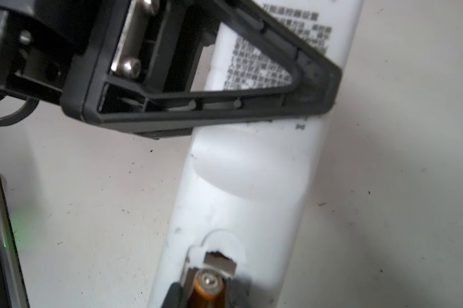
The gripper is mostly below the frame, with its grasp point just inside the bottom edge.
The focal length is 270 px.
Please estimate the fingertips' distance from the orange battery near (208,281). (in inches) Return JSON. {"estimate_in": 0.4}
